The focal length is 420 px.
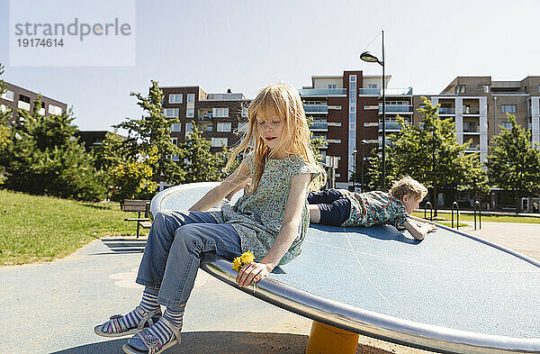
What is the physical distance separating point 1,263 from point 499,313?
7.12 metres

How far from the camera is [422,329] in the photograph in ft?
5.53

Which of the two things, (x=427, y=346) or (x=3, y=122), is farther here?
(x=3, y=122)

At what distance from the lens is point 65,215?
13.7 metres

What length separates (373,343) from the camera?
3762 mm

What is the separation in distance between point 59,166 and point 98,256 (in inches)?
704

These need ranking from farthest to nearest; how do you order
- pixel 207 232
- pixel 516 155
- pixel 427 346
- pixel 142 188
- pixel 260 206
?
pixel 516 155 → pixel 142 188 → pixel 260 206 → pixel 207 232 → pixel 427 346

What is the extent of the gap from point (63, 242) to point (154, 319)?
25.7ft

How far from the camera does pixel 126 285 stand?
5.43m

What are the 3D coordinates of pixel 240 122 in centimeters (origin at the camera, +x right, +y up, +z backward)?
(-19, 37, -282)

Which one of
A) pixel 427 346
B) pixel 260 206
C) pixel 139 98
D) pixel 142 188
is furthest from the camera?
pixel 139 98

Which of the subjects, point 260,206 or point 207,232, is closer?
point 207,232

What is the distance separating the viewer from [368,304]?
189cm

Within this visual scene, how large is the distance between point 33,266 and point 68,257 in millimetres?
1004

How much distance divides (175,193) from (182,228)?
1.64m

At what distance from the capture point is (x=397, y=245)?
3191 millimetres

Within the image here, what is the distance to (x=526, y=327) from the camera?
1942 mm

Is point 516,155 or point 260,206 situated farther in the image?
point 516,155

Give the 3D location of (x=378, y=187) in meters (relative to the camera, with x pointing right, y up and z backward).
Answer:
(9.07, -0.90, -35.38)

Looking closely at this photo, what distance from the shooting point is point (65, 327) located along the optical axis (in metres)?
3.67

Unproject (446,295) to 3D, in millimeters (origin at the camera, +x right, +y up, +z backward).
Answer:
(953, -635, -2279)

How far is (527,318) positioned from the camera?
6.81 feet

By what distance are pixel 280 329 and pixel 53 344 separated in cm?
191
